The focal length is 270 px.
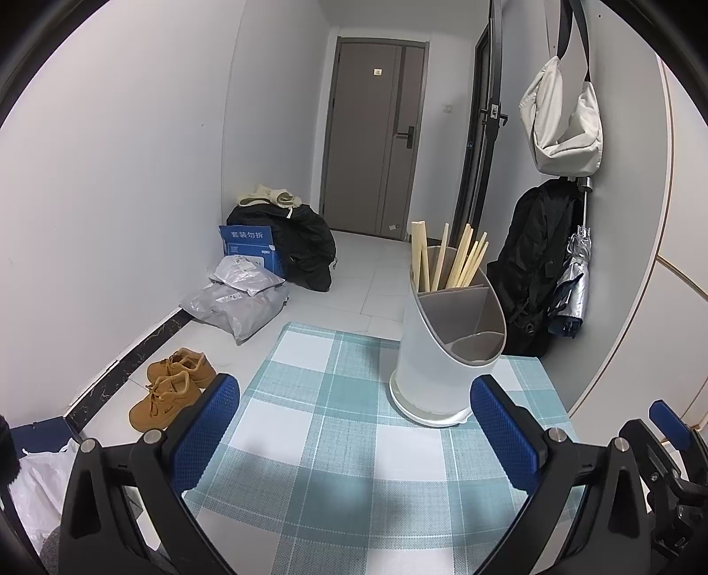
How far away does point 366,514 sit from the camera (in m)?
0.186

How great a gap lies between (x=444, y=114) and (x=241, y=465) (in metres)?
2.627

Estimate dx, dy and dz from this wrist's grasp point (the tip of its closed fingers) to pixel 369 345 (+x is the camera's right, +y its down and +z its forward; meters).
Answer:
(0.025, 0.032, 0.284)

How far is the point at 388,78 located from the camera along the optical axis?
6.000 ft

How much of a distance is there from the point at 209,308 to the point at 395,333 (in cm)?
81.6

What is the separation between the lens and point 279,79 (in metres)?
1.274

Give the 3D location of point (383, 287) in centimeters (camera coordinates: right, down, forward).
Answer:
(17.9, -8.6, 160.3)

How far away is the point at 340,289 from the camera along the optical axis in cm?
151.6

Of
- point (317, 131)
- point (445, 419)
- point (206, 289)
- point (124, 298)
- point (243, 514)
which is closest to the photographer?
point (243, 514)

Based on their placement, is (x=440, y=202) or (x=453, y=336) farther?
(x=440, y=202)

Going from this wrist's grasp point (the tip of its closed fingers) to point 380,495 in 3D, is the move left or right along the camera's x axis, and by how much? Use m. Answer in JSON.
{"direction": "right", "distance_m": 0.025}

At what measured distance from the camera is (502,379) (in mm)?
359

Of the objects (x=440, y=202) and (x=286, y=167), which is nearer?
(x=286, y=167)

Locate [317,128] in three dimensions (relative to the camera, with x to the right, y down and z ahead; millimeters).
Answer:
(-335, -1598, 2129)

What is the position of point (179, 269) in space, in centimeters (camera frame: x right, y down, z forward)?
(-73.6, -13.7, 98.4)

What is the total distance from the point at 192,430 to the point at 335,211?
2.670 metres

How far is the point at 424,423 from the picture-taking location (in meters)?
0.279

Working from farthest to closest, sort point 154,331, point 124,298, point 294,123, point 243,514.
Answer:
1. point 294,123
2. point 154,331
3. point 124,298
4. point 243,514

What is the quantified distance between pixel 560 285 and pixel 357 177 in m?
2.281

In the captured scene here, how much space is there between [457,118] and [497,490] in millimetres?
2576

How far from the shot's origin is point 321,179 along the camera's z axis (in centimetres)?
240.2

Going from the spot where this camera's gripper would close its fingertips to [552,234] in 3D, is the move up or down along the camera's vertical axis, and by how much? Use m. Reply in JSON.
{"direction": "up", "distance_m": 0.168}

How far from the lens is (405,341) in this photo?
27.7 centimetres

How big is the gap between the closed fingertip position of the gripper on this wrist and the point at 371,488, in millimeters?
162

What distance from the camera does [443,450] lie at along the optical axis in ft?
0.833

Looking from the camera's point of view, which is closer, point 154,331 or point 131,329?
point 131,329

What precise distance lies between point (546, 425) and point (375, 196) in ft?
7.997
